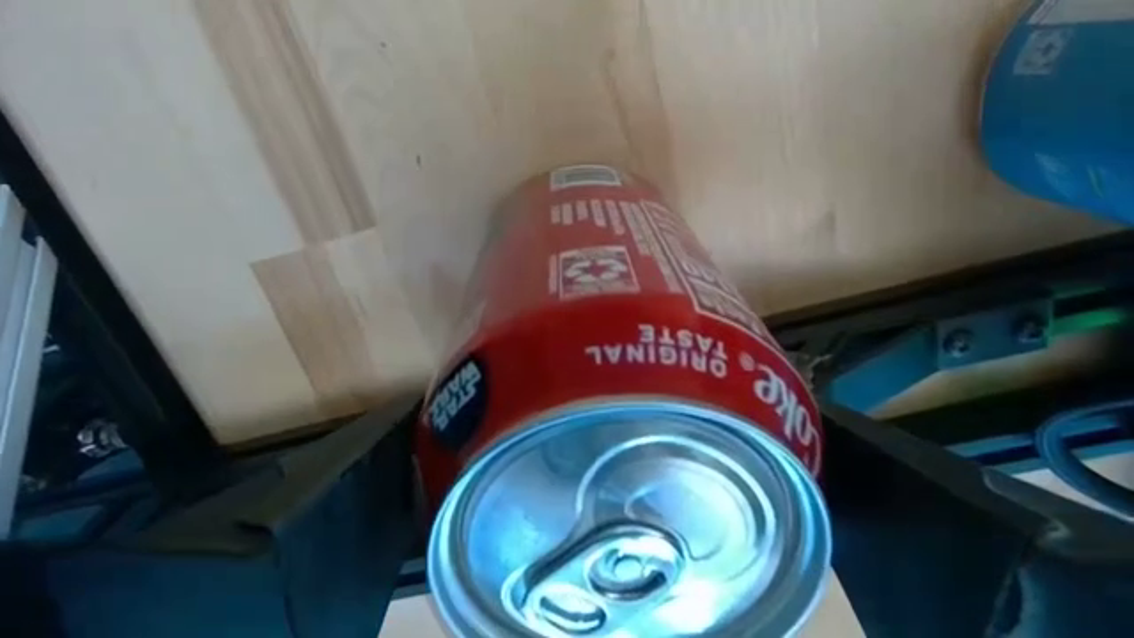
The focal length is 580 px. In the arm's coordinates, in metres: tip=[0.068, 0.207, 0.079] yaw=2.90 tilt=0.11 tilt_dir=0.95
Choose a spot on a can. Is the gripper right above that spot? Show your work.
Can: at (621, 435)
Where the gripper would land: (620, 416)
Gap right in the image ≈ -0.003 m
Gap up in the image ≈ 0.019 m, ignoring height (the point only appears below the landing spot because of the viewpoint)
Image right, in the arm's axes = (cos(yaw), sin(yaw)) = (cos(2.90), sin(2.90)) = (-0.971, 0.239)
Image up, in the arm's axes = (-sin(yaw), cos(yaw)) = (-0.239, -0.971)
Move = gap right × image right + gap up × image up = -0.003 × (-0.971, 0.239) + 0.019 × (-0.239, -0.971) = (-0.002, -0.019) m
Target = tip + move = (0.068, 0.207) + (-0.002, -0.019) = (0.066, 0.188) m
Distance to move = √((-0.002)² + (-0.019)²) = 0.019 m
Lined up (within 0.02 m)? 0.019 < 0.02, so yes
